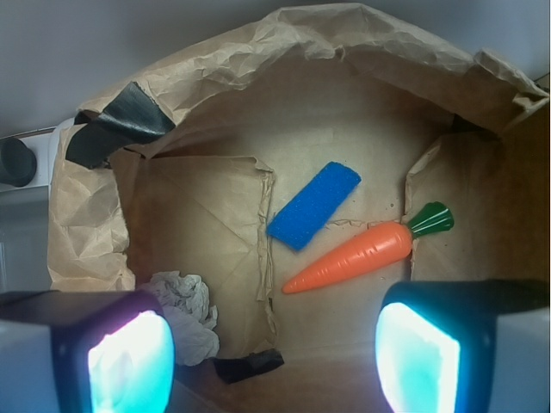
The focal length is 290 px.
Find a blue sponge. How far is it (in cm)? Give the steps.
Location: (313, 206)
Opposite edges: (280, 241), (351, 169)
Apparent size = √((351 - 280)² + (241 - 169)²) = 101 px
Physical size ≈ 7.0 cm
Depth = focal length · physical size / apparent size = 290 · 7.0 / 101 = 20.1 cm
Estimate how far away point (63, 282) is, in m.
0.121
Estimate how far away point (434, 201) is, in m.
0.206
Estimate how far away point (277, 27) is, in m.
0.114
